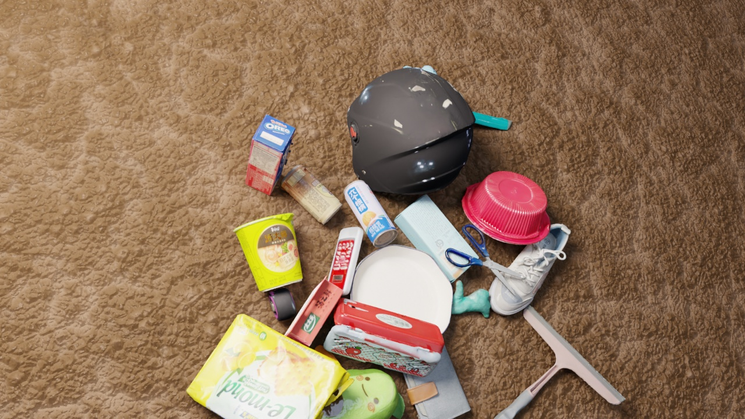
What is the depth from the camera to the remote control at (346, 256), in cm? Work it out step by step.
Edges: (359, 227), (343, 294)
Real size parallel to the image plane ≈ 13.3 cm
Size in pixels = √((359 − 343)² + (294 − 227)²) = 69 px
Focal length ≈ 530 px
Depth = focal length × real size / size in pixels = 530 × 13.3 / 69 = 102.2 cm
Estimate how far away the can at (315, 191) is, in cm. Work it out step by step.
Edges: (287, 172), (334, 215)
Real size parallel to the image plane ≈ 12.3 cm
Size in pixels = √((334 − 287)² + (215 − 172)²) = 64 px
Depth = focal length × real size / size in pixels = 530 × 12.3 / 64 = 101.9 cm
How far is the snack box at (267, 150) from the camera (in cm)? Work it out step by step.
Edges: (279, 120), (255, 189)
Real size parallel to the image plane ≈ 13.1 cm
Size in pixels = √((279 − 255)² + (189 − 120)²) = 73 px
Depth = focal length × real size / size in pixels = 530 × 13.1 / 73 = 95.1 cm
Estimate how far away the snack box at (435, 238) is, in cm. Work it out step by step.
Edges: (408, 206), (463, 272)
Real size parallel to the image plane ≈ 17.5 cm
Size in pixels = √((463 − 408)² + (272 − 206)²) = 86 px
Depth = focal length × real size / size in pixels = 530 × 17.5 / 86 = 107.8 cm
